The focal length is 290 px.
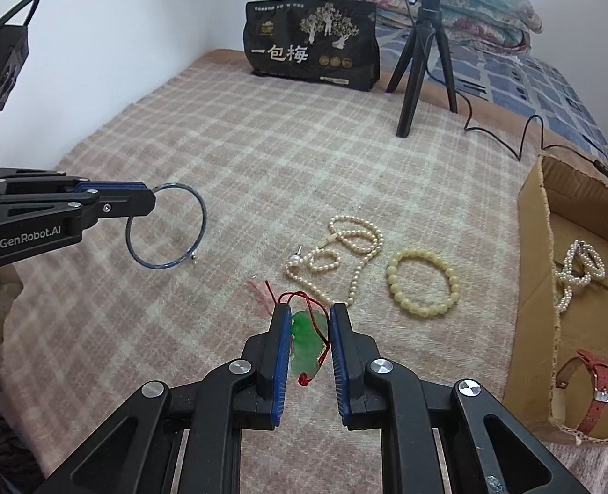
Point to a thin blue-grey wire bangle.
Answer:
[166,226]

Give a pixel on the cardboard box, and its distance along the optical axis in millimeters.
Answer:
(531, 301), 160 millimeters

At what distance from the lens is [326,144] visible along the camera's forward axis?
12.32 inches

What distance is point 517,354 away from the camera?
0.504 ft

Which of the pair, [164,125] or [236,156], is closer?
[236,156]

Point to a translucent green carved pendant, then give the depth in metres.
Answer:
(309, 340), 0.115 metres

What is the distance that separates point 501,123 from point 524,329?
35.2 centimetres

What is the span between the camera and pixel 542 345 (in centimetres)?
12.2

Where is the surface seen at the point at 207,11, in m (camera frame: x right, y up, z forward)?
(-0.225, 0.531, 0.464)

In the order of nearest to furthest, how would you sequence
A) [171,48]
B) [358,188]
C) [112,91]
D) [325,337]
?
1. [325,337]
2. [358,188]
3. [112,91]
4. [171,48]

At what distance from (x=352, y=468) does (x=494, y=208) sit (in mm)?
265

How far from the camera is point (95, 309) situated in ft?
0.676

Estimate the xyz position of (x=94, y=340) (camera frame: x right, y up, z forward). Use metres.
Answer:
(-0.179, -0.081, 0.189)

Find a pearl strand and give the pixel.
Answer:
(580, 270)

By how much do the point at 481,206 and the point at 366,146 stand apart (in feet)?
0.473

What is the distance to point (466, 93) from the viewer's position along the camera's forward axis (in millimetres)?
400

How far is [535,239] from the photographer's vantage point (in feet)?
0.587

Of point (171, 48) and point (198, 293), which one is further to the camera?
point (171, 48)

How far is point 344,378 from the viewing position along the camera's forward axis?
0.072 meters

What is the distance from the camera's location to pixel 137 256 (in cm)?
23.7

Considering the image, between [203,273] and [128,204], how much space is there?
0.090m
